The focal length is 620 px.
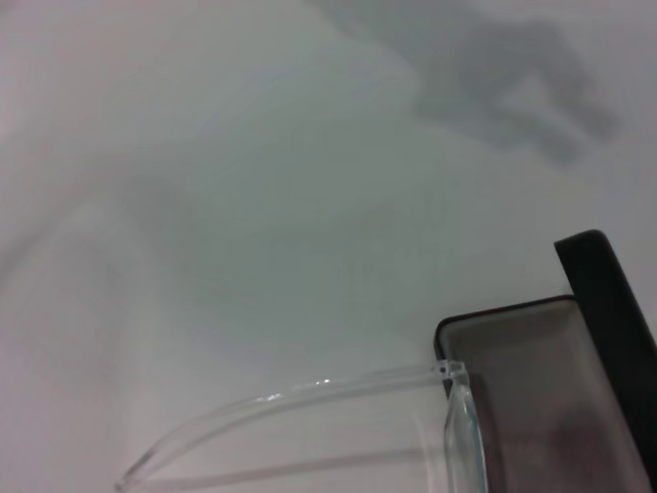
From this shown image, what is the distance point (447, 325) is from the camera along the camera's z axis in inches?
10.17

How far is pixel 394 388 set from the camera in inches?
9.92

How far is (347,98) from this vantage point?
1.044 ft

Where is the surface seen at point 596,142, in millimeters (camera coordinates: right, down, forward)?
(124, -50, 298)

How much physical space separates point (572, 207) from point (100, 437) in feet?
0.736

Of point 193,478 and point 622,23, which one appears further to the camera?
point 622,23

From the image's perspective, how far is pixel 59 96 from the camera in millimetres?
334

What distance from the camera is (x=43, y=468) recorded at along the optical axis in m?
0.246

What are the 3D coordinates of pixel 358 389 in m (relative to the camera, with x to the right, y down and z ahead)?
(0.009, 0.058, 0.253)

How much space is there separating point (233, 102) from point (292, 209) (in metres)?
0.072

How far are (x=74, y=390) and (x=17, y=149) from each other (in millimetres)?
135

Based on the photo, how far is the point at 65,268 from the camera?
11.26 inches

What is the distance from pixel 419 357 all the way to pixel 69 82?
0.237 metres

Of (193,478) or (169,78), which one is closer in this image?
(193,478)

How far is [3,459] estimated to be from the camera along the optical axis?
0.816 feet

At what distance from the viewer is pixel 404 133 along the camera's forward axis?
30.7 cm
